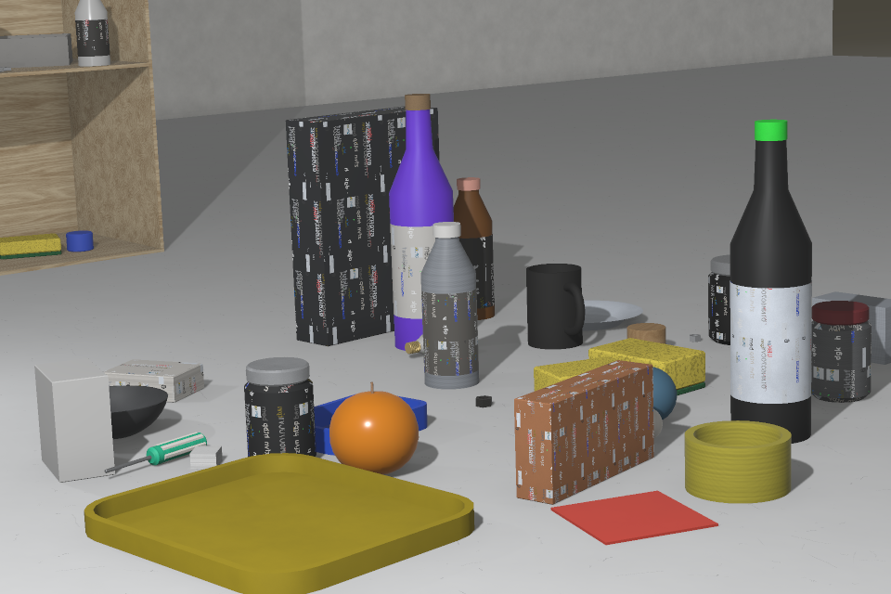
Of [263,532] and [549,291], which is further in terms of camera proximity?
[549,291]

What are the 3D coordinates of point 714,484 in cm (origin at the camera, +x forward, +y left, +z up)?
(152.3, -22.8, -15.8)

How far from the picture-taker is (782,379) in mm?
1678

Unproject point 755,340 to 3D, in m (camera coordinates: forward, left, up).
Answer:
(1.677, -0.290, -0.040)

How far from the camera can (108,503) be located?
1527 millimetres

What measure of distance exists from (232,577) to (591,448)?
373 millimetres

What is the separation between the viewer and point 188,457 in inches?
67.61

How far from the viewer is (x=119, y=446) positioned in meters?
1.76

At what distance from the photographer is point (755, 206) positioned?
5.485ft

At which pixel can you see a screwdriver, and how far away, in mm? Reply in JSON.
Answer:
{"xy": [168, 450], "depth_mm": 1692}

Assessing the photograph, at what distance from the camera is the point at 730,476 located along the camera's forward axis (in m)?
1.52

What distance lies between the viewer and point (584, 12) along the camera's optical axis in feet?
20.64

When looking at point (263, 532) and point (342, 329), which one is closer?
point (263, 532)

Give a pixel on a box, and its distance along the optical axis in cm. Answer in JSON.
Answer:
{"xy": [583, 431], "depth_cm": 156.0}

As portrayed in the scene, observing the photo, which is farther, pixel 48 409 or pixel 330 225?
pixel 330 225

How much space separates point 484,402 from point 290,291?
28.86 inches

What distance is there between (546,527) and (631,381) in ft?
0.66

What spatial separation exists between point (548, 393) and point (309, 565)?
0.30 metres

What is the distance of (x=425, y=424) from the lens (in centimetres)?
178.9
